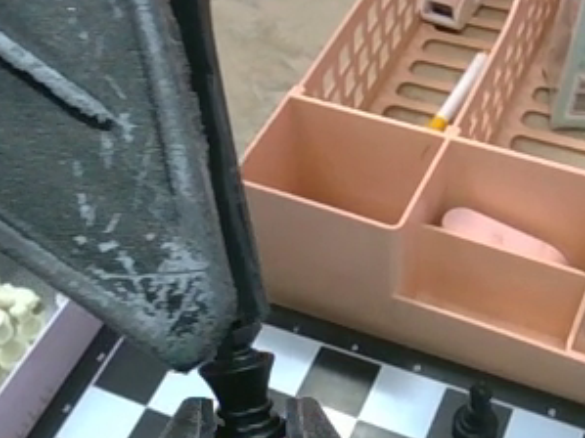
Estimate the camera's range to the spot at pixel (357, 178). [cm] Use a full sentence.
The spot at pixel (357, 178) appears at a camera distance of 44.4 cm.
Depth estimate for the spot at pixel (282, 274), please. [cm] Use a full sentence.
Relative to the camera, the spot at pixel (282, 274) sits at a depth of 42.3 cm.
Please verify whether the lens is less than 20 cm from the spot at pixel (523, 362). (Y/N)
N
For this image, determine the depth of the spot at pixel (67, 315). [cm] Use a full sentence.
Looking through the camera, the spot at pixel (67, 315) is about 39.9 cm away.
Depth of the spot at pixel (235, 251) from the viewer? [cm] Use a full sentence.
The range from the camera to the spot at pixel (235, 251) is 13.3 cm.
